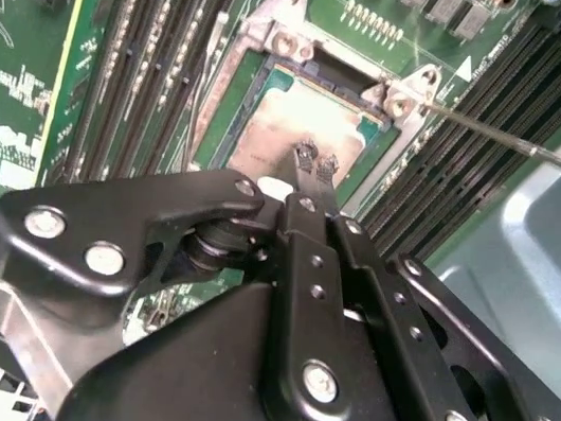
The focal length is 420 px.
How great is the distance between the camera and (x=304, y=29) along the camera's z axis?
0.440 ft

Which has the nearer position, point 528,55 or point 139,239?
point 139,239

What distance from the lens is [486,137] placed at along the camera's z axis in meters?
0.160

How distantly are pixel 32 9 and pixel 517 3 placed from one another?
158 millimetres

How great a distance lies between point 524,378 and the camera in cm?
9.8

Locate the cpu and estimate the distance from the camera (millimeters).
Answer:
(273, 129), 153 millimeters

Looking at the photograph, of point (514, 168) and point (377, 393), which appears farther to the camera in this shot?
point (514, 168)

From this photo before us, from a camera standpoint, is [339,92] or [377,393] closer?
[377,393]

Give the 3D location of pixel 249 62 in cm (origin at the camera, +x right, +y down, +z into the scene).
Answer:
(-1.1, -5.1, 14.3)

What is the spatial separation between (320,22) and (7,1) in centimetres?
10.2

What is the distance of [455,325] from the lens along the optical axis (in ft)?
0.355

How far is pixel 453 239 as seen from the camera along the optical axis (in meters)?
0.189

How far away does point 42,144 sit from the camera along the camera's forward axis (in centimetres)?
12.6

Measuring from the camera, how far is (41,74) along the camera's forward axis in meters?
0.146

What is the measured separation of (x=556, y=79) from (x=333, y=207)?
0.297 ft

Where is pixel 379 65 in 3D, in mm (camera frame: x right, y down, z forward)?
(34, -50, 144)

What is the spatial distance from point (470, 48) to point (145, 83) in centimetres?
11.3

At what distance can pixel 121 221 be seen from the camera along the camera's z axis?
7.9 cm
